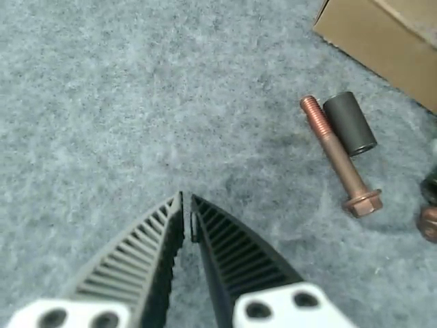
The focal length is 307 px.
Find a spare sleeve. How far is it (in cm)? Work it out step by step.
Location: (349, 124)
Opposite edges: (335, 96), (362, 152)
Apparent span = √((362 − 335)² + (152 − 96)²) = 62 px
Real span ≈ 3.6 cm
Depth = focal length × real span ÷ apparent span = 307 × 3.6 ÷ 62 = 17.8 cm
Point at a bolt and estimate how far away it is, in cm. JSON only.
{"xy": [338, 160], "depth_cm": 17.1}
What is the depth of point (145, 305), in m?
0.076
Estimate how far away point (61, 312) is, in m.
0.071
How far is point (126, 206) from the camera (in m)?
0.161
